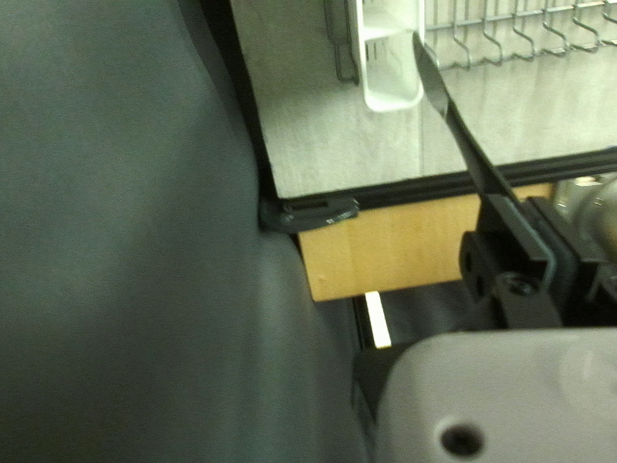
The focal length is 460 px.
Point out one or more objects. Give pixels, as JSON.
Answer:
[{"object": "knife", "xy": [458, 130]}]

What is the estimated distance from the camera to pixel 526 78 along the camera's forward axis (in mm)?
439

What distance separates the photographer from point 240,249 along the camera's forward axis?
0.366 metres

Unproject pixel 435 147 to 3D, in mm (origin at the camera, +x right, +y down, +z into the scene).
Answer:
(133, -87, 477)

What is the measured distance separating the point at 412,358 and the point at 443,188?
0.442 m

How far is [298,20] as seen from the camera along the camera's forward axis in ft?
1.330

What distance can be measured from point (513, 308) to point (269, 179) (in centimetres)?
40.8

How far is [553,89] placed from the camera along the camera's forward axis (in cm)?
44.6

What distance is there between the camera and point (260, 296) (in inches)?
15.24

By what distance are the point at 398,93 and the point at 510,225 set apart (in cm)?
25.5

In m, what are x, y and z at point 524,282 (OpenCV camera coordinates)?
(0.054, 0.013, 0.113)

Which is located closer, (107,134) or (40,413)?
(40,413)

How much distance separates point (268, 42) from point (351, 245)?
0.244m

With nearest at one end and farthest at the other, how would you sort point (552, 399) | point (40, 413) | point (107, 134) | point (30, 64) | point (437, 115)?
point (552, 399) → point (40, 413) → point (30, 64) → point (107, 134) → point (437, 115)

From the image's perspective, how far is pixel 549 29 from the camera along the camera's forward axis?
412 millimetres

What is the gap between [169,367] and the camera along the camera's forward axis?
0.700 feet

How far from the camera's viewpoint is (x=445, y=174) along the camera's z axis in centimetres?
49.5

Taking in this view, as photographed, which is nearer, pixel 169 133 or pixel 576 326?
pixel 576 326
